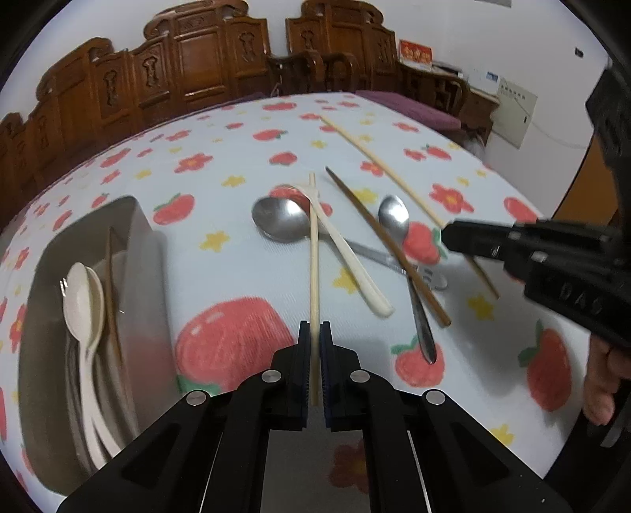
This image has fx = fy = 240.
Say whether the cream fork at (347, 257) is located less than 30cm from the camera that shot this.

yes

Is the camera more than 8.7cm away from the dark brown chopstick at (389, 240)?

yes

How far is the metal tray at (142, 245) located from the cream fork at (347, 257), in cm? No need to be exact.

15

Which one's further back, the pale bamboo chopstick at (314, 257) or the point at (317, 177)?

point at (317, 177)

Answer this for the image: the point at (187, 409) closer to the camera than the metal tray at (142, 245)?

yes

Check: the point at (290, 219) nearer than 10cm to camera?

no

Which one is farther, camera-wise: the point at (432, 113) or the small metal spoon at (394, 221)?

point at (432, 113)

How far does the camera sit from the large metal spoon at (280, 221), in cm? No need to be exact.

18

